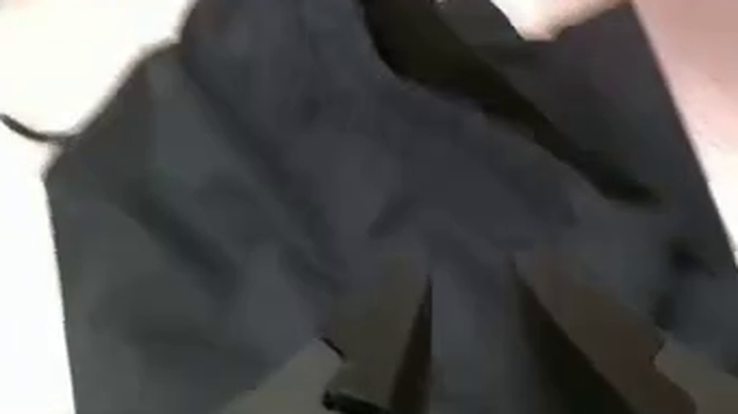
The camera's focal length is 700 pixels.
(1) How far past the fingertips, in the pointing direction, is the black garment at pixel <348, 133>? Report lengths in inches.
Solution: Looks like 7.7 in.
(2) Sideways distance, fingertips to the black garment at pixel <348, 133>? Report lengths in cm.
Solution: Close to 3.4 cm to the left.
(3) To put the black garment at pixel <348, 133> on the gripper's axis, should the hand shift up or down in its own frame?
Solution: The gripper should go down.
